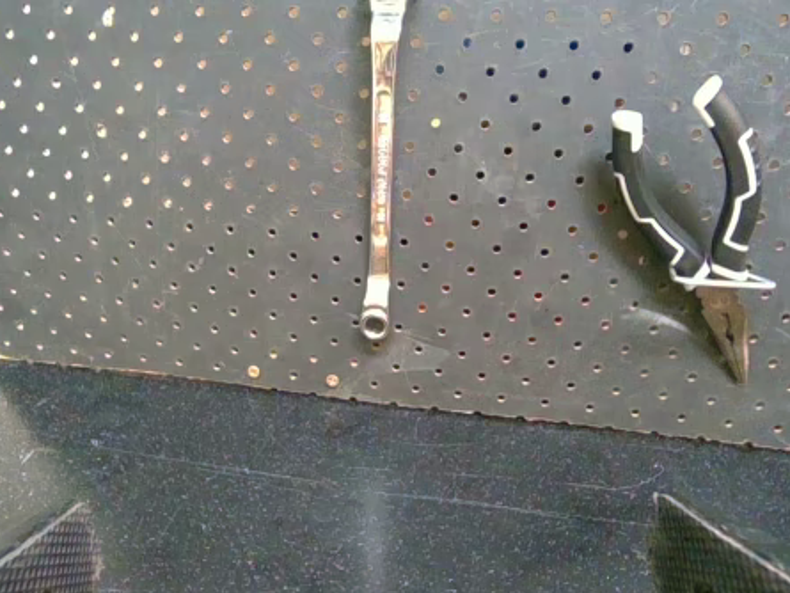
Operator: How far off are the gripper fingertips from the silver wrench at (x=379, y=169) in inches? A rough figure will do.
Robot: 10 inches
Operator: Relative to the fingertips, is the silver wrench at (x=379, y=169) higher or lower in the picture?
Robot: higher
